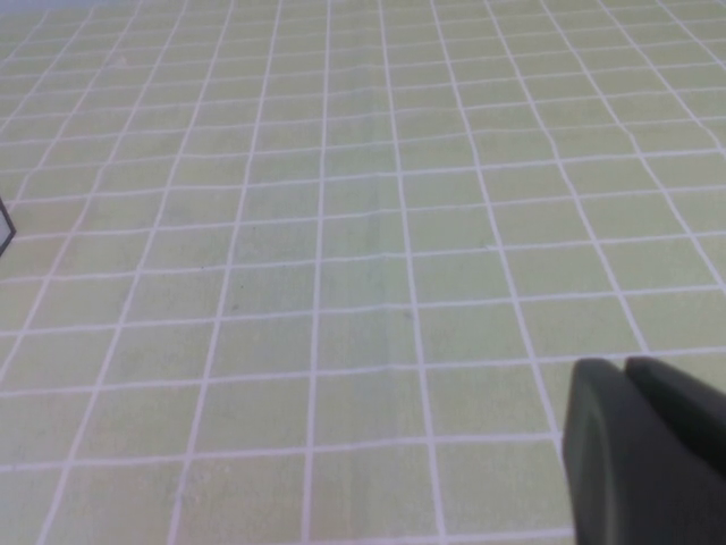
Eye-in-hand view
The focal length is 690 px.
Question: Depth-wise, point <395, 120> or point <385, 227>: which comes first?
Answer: Point <385, 227>

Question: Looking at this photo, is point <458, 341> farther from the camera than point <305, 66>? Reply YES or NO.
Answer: NO

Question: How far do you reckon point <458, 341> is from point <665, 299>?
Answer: 106 millimetres

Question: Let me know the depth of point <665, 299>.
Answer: 339 millimetres

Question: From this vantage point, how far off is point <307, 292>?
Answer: 351 millimetres

